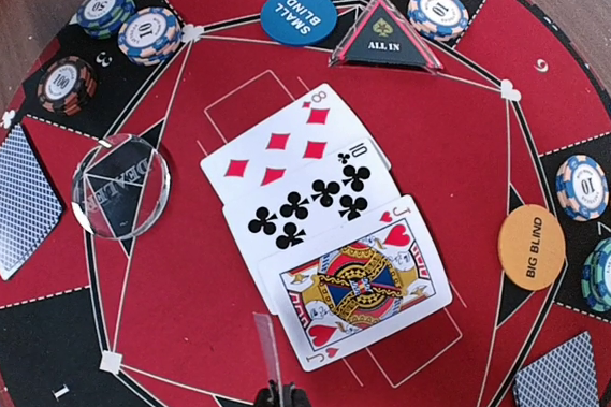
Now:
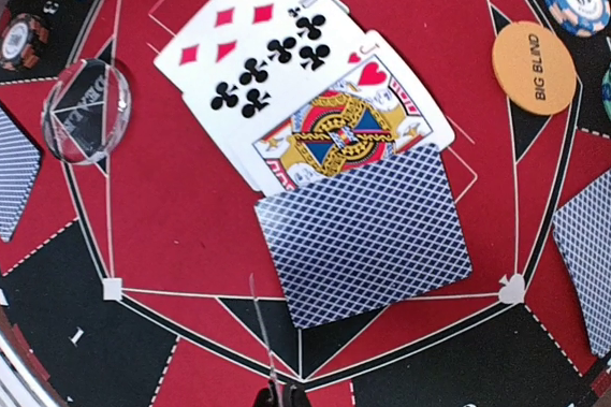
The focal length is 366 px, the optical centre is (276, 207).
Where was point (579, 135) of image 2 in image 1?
[554, 308]
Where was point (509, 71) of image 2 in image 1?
[510, 249]
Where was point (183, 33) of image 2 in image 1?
[234, 144]
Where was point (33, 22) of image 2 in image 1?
[85, 70]
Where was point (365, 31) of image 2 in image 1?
[401, 193]
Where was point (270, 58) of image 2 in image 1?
[312, 197]
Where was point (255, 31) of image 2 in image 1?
[303, 166]
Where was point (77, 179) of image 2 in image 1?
[97, 250]
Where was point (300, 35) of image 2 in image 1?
[344, 183]
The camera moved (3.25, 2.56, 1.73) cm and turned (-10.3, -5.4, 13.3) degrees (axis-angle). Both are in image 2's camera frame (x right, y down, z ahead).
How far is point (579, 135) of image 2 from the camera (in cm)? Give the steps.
Same point in image 1: (554, 308)
Lens distortion: too large to triangulate
Estimated depth ≈ 13.5 cm
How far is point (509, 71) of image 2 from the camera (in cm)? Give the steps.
Same point in image 1: (510, 249)
Lens distortion: too large to triangulate
Estimated depth ≈ 13.9 cm
